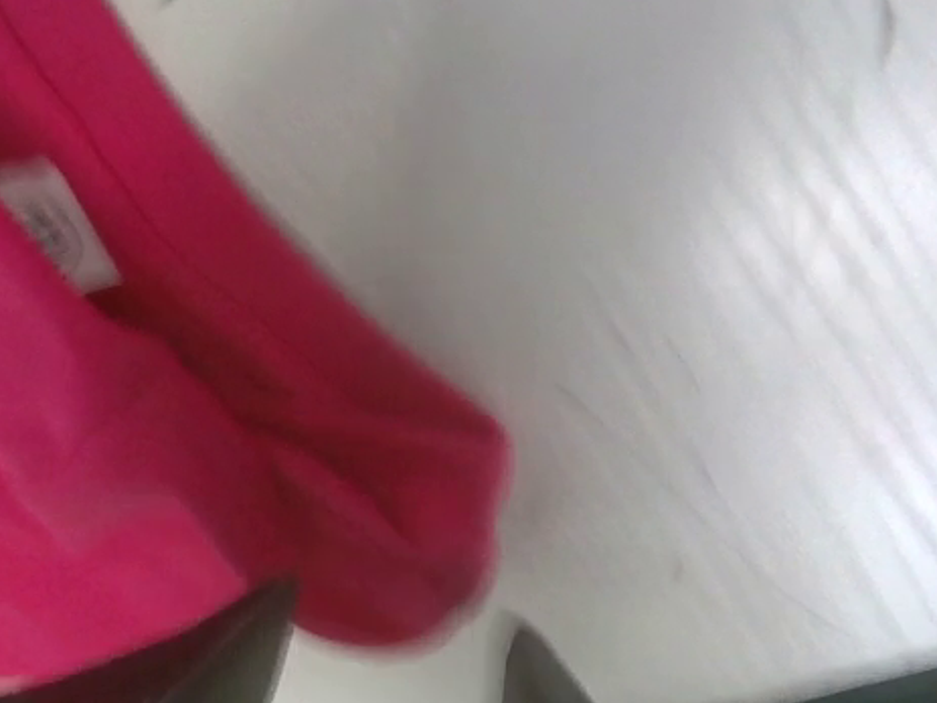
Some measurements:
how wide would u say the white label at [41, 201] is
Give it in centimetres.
1.0cm
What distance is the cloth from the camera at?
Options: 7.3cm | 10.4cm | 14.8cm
14.8cm
